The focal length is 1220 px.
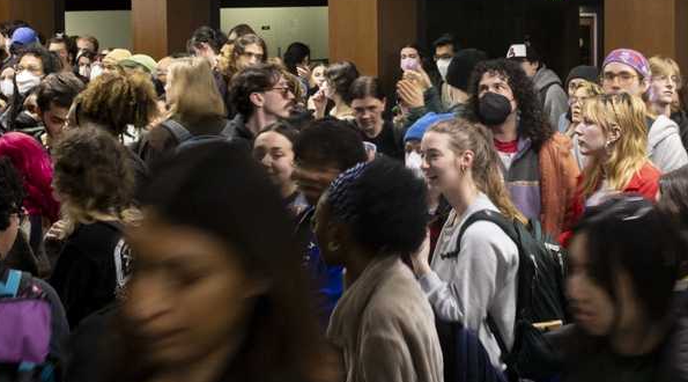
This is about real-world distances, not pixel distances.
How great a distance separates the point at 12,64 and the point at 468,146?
8.13m

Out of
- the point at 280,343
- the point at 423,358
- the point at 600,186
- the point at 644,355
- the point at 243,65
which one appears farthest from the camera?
the point at 243,65

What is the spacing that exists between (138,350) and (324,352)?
0.23 meters

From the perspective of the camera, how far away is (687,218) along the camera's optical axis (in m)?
3.30

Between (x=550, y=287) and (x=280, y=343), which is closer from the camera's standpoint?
(x=280, y=343)

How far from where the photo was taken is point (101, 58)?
12.8 m

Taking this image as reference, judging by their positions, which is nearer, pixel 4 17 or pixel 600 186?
pixel 600 186

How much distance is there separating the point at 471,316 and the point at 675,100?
5.36 metres

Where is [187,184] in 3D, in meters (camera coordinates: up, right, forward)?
(0.01, -0.19, 1.51)

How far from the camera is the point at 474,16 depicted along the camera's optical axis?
53.1 feet

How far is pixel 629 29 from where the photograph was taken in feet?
36.0

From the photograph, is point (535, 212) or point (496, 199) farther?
point (535, 212)

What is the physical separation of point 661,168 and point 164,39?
9.93 meters

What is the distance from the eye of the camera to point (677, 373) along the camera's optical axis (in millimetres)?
1983

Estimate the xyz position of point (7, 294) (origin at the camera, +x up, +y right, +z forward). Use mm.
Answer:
(-233, -758, 2850)

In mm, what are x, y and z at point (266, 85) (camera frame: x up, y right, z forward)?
(527, -383, 6109)

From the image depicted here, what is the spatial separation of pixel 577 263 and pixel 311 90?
29.8ft

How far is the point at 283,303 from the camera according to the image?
1.51 metres

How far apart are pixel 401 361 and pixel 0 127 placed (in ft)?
19.2

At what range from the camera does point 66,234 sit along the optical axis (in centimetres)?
389

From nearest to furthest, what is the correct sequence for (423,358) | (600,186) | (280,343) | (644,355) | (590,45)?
1. (280,343)
2. (644,355)
3. (423,358)
4. (600,186)
5. (590,45)

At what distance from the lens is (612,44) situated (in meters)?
11.1

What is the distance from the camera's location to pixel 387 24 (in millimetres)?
12937
